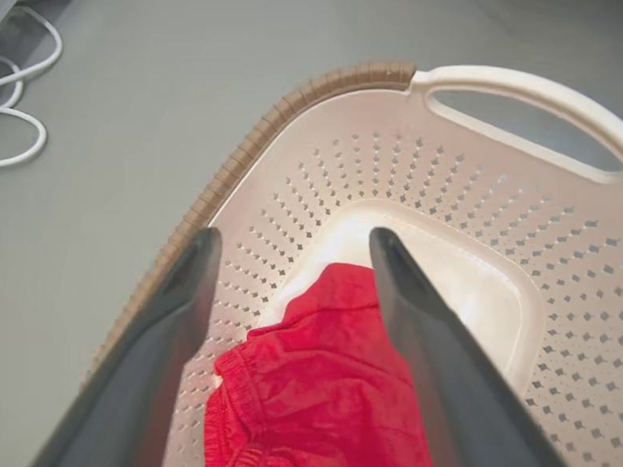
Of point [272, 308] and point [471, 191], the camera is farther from point [272, 308].
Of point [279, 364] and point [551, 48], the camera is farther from point [551, 48].
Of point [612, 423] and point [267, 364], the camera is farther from point [267, 364].
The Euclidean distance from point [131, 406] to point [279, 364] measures 7.8 inches.
